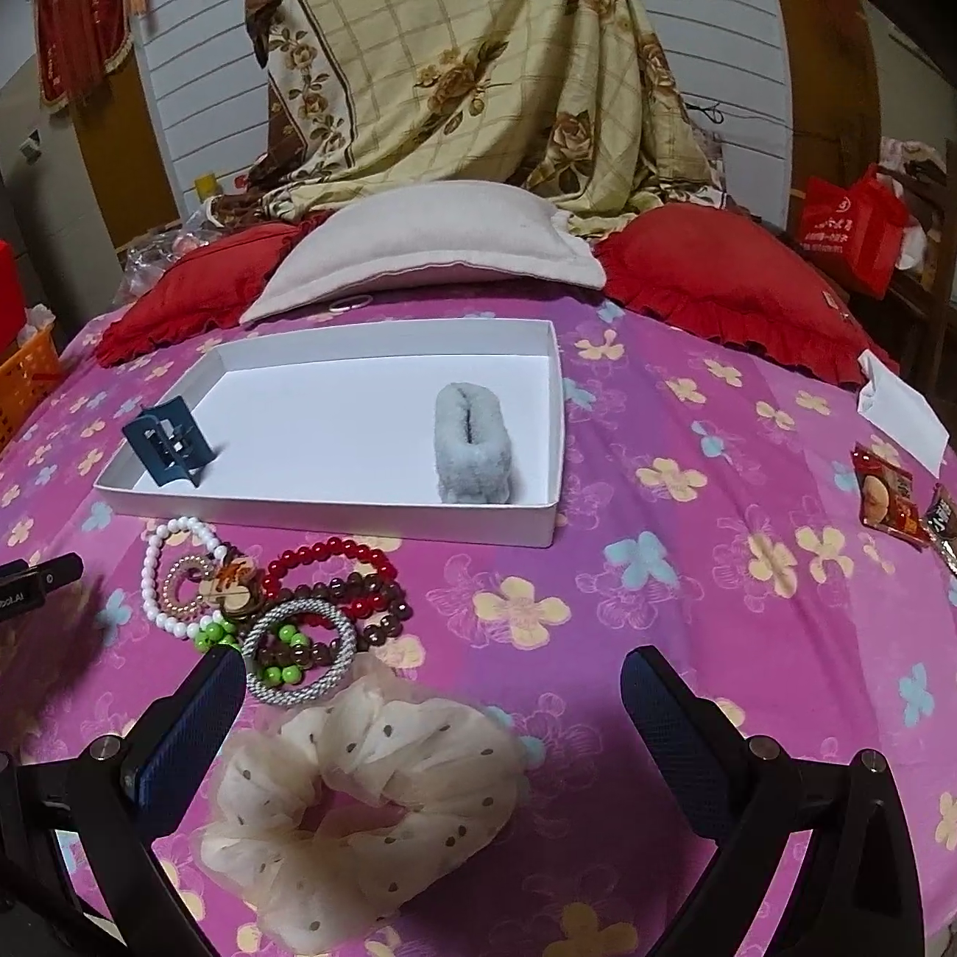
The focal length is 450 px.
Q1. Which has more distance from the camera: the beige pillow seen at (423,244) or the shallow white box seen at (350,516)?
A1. beige pillow

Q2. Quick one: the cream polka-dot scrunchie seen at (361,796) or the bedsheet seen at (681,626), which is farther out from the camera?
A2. bedsheet

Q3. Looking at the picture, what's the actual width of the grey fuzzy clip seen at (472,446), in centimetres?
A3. 3.9

